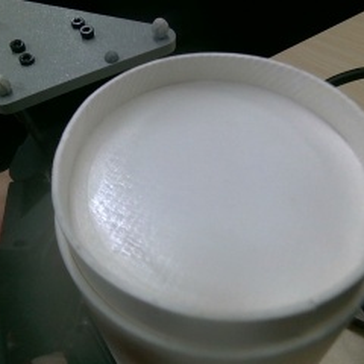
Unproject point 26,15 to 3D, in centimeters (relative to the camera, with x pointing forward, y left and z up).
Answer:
(12.7, 6.1, 6.5)

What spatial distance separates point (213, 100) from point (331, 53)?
1.474ft

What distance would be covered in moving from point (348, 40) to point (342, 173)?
0.484 m

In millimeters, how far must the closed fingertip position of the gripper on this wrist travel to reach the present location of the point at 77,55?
69

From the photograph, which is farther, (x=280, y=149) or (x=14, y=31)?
(x=14, y=31)

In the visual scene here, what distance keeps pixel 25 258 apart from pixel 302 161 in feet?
0.207

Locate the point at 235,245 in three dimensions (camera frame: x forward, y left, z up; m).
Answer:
(0.062, -0.010, -0.012)

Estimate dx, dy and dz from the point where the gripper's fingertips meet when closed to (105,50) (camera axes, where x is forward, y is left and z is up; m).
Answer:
(0.008, 0.035, 0.055)

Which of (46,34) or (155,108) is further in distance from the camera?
(46,34)

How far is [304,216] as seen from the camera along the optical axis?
6.6 centimetres

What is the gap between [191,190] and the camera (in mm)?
69

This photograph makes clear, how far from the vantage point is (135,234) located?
0.063 meters

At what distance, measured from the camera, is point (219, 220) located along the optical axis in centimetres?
6.5

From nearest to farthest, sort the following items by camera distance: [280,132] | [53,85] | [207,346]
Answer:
[207,346] → [280,132] → [53,85]

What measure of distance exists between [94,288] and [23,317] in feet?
0.063

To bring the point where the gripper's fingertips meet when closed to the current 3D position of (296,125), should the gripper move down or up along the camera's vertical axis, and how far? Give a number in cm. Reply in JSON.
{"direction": "up", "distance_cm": 2.0}

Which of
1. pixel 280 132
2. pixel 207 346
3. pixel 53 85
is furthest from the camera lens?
pixel 53 85

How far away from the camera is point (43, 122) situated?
13.2 centimetres

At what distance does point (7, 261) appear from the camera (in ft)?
0.219

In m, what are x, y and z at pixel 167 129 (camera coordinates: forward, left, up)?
(0.077, 0.003, 0.012)

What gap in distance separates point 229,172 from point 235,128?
1.3 cm

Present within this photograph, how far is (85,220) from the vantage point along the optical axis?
0.211 feet

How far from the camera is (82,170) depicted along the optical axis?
71mm

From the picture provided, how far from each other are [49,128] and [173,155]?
83 mm

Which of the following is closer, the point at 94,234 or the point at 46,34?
the point at 94,234

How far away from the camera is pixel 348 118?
7.7cm

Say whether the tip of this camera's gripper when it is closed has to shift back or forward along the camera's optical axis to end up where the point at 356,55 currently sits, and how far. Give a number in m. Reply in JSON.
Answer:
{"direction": "forward", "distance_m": 0.319}
